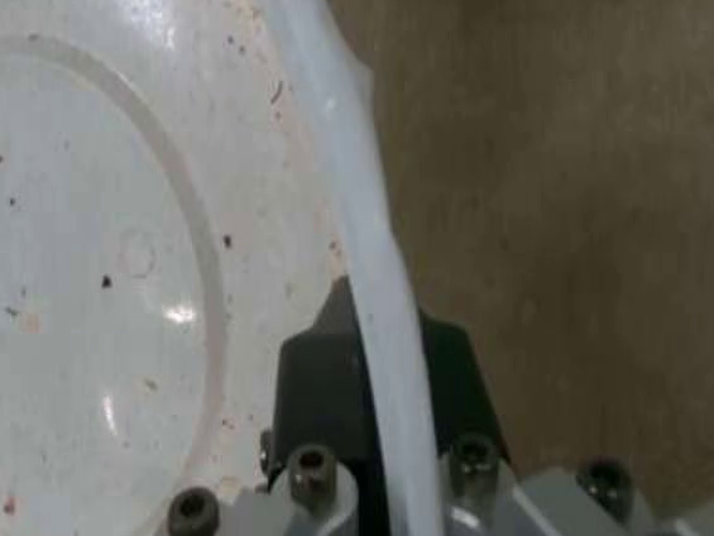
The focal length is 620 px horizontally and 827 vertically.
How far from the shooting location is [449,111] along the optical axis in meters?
0.73

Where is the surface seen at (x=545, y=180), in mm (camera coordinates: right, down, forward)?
(210, -74, 714)

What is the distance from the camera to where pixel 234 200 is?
0.528 ft

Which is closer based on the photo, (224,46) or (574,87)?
(224,46)

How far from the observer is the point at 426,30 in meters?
0.72

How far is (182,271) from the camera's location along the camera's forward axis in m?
0.17

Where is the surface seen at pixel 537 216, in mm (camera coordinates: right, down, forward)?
(204, -44, 723)

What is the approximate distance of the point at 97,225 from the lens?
6.66 inches

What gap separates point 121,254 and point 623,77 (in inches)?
24.70

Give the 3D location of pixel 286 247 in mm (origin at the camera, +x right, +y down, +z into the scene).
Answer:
(-18, -4, 158)

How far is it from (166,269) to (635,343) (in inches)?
25.64

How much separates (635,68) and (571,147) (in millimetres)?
84

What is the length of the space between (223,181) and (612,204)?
619 millimetres

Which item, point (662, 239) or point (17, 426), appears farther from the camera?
point (662, 239)

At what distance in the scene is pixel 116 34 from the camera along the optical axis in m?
0.16

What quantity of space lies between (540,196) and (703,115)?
0.549 feet

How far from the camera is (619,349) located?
715 mm

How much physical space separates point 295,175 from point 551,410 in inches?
26.00

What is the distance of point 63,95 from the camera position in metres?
0.17

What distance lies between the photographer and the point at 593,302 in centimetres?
71.7
